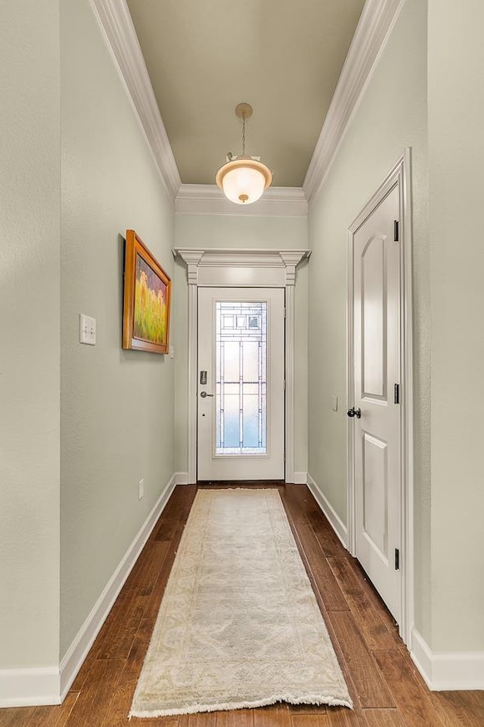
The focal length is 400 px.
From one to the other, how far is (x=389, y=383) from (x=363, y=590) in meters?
1.08

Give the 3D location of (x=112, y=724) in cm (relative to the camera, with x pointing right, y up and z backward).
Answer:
(-41, -116, -129)

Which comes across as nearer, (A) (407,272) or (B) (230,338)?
(A) (407,272)

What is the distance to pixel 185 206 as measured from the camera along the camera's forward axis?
3893mm

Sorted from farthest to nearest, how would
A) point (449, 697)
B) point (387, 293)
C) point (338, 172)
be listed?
point (338, 172), point (387, 293), point (449, 697)

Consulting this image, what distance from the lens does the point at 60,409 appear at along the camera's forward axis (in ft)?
4.59

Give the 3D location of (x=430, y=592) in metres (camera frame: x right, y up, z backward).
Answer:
(0.68, -0.83, -1.44)

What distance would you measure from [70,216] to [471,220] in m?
1.46

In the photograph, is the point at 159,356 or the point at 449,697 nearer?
the point at 449,697

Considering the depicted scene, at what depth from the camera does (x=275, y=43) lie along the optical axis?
2.13m

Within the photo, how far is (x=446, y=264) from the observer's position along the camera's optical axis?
4.69 feet

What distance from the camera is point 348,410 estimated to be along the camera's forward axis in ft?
7.91

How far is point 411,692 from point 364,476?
968 millimetres

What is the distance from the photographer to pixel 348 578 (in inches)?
85.1

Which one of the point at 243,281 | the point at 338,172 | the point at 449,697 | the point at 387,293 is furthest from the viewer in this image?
the point at 243,281

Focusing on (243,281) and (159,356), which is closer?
(159,356)

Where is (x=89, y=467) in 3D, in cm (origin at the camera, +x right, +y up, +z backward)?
(-64, -43, -169)

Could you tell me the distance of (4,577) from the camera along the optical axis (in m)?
1.39

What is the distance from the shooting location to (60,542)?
1410 millimetres

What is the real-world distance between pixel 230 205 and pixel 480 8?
269 centimetres

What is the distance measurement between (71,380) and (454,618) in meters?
1.63

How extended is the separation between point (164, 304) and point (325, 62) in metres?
1.88

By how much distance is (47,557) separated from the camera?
4.59 feet
